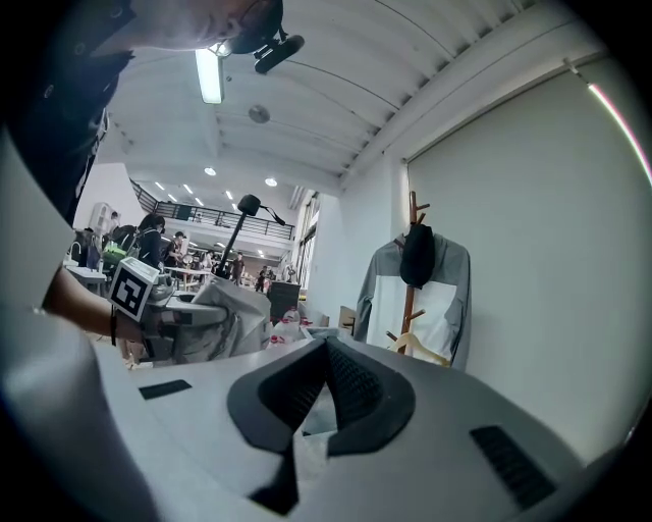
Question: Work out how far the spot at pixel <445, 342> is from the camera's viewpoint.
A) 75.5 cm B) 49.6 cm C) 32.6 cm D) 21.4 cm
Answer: B)

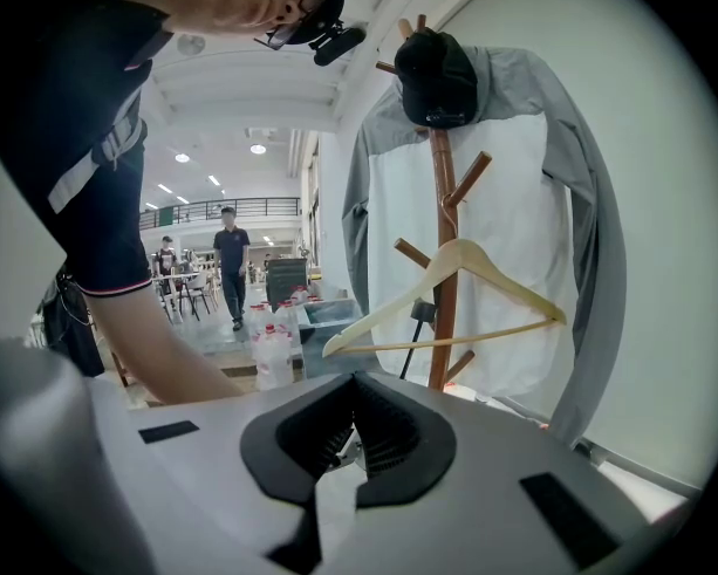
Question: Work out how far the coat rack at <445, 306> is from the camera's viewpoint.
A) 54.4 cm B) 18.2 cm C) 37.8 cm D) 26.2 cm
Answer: D)

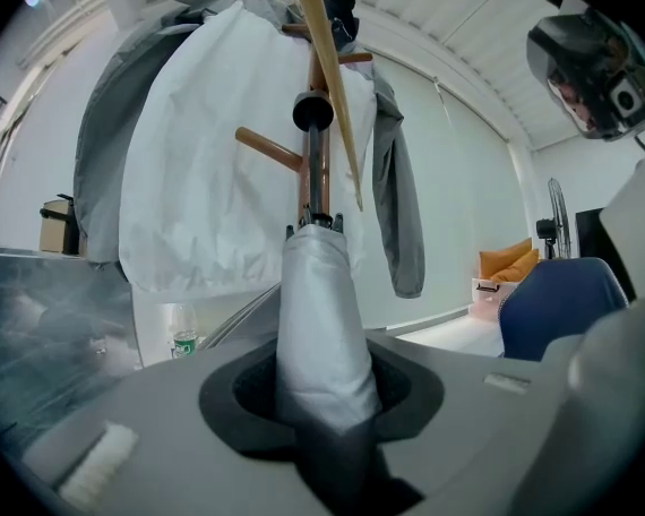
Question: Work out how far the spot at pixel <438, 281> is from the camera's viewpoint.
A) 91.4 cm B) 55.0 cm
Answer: A)

